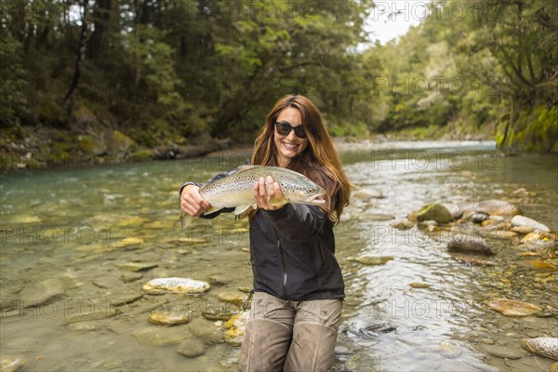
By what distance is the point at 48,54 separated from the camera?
23328 mm

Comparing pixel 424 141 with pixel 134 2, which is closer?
pixel 134 2

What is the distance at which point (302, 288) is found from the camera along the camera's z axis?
3189 millimetres

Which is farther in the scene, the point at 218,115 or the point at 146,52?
the point at 218,115

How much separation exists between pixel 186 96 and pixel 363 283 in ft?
89.1

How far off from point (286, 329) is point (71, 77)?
24.5 meters

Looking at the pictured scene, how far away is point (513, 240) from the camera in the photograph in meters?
6.97

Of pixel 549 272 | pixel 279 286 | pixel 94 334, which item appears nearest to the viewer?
pixel 279 286

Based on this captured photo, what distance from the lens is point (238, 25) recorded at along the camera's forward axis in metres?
25.3

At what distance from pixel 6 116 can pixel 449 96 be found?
193 ft

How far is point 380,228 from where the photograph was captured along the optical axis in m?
8.47

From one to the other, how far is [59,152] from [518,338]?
20.7 meters

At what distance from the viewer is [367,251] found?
6.86 m

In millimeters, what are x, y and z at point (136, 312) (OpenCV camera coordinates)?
(-1550, 1378, 4617)

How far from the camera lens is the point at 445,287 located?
17.0 ft

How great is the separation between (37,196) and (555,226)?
12.4 meters

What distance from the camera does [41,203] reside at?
1100 centimetres

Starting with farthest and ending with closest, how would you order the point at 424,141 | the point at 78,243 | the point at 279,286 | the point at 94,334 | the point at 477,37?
1. the point at 424,141
2. the point at 477,37
3. the point at 78,243
4. the point at 94,334
5. the point at 279,286

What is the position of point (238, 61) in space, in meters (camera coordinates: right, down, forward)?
(-2.66, -8.16, 27.95)

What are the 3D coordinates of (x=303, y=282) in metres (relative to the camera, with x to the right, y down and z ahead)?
(0.19, 0.72, 3.20)

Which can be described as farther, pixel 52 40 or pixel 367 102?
pixel 367 102

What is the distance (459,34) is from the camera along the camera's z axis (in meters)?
27.2

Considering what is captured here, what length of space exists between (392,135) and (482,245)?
230 ft
